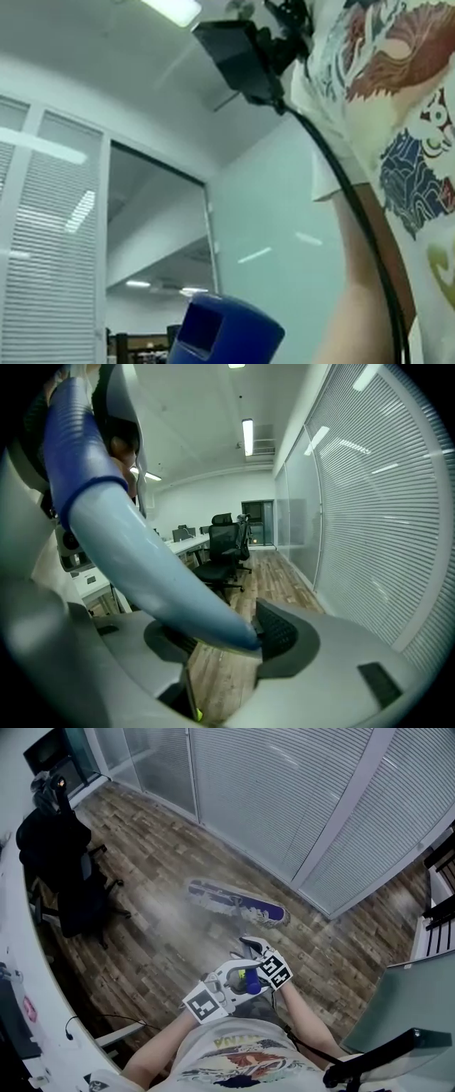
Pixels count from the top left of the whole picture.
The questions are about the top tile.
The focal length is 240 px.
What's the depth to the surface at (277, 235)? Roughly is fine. approx. 1.6 metres
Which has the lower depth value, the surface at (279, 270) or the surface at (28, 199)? the surface at (28, 199)
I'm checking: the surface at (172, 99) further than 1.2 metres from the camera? yes
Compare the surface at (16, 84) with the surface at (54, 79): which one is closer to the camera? the surface at (16, 84)
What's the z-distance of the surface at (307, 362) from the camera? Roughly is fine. approx. 1.1 metres
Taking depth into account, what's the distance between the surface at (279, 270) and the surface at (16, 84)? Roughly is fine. approx. 2.0 metres
